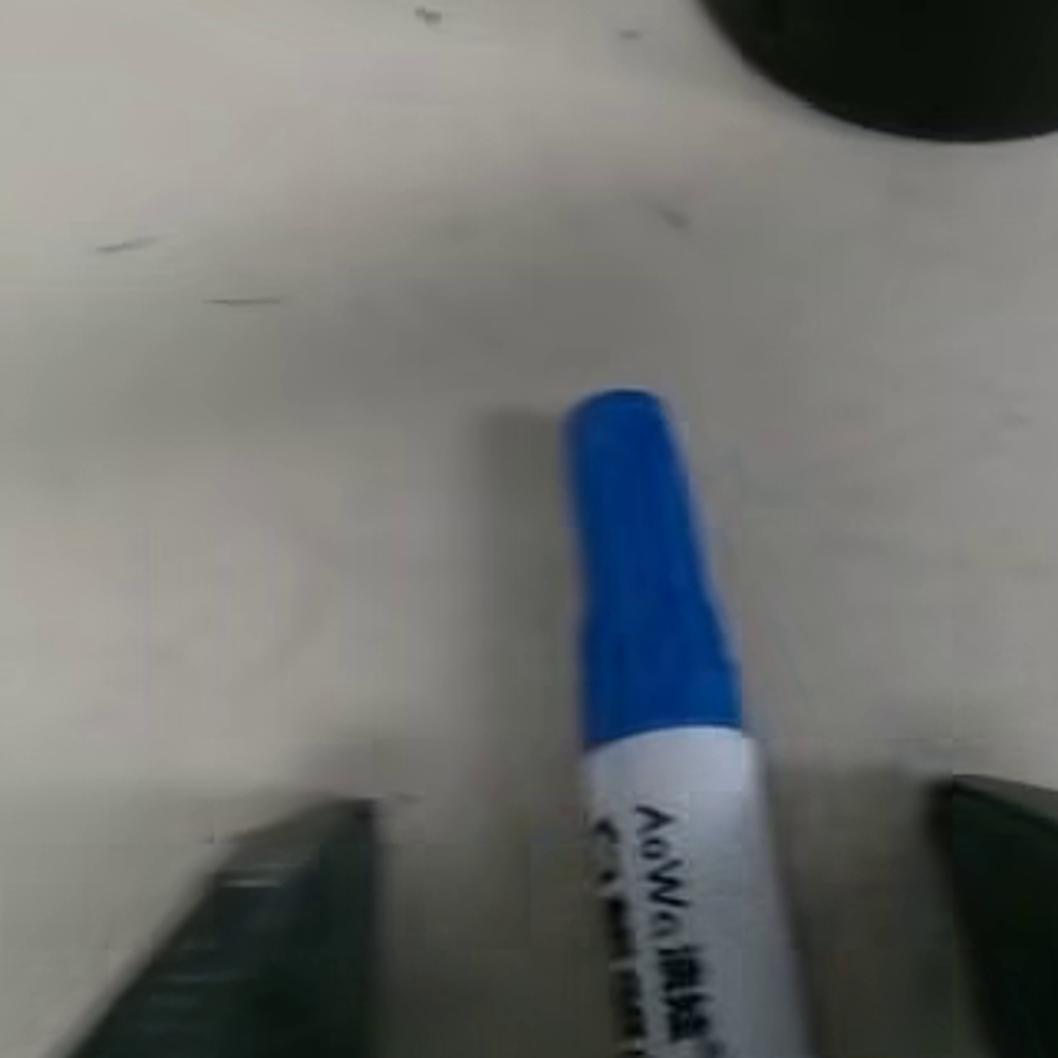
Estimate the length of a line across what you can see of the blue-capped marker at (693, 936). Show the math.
Actual size ~ 1.3 cm
Opposite edges: (612, 946), (789, 925)
Size in pixels = sqrt((789 - 612)**2 + (946 - 925)**2) = 178 px
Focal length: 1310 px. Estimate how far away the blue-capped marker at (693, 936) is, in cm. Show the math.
Depth = focal length * actual size / size in pixels = 1310 * 1.3 / 178 = 9.6 cm
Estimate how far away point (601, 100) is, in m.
0.135
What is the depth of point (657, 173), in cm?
13.2
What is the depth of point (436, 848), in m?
0.110
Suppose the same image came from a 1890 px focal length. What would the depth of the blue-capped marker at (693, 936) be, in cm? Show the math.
Depth = focal length * actual size / size in pixels = 1890 * 1.3 / 178 = 13.8 cm
